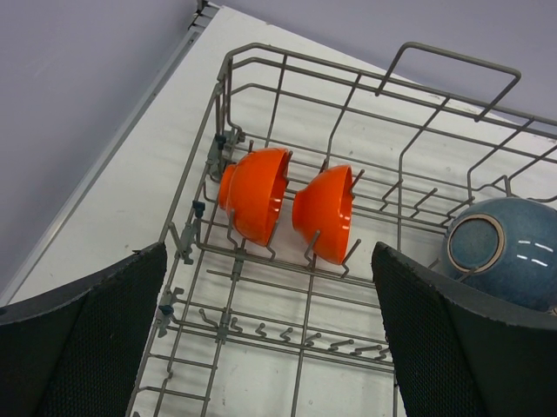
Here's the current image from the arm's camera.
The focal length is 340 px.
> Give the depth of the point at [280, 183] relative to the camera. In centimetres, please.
The point at [280, 183] sits about 39.9cm away.
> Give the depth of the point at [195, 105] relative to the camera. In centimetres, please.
The point at [195, 105] sits about 52.0cm away.
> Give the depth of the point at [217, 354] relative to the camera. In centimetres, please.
The point at [217, 354] sits about 36.3cm away.
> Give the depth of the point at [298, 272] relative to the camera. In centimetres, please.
The point at [298, 272] sits about 41.4cm away.
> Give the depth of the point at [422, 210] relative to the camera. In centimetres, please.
The point at [422, 210] sits about 48.3cm away.
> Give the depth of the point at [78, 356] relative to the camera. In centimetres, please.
The point at [78, 356] sits about 8.3cm away.
